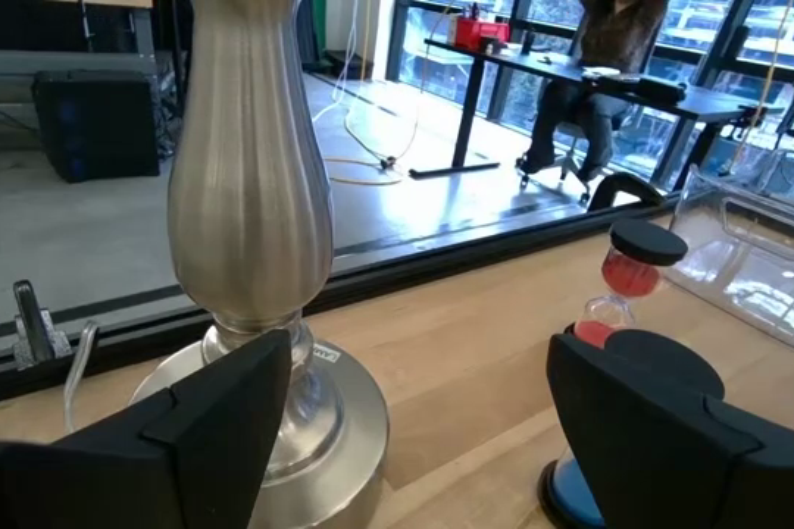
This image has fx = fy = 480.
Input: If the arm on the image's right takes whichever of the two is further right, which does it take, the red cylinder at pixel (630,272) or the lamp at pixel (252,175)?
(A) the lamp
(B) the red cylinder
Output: B
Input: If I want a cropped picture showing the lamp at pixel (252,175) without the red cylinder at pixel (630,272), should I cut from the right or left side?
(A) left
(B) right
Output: B
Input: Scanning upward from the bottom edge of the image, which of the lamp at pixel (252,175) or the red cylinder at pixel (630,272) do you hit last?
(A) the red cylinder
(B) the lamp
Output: B
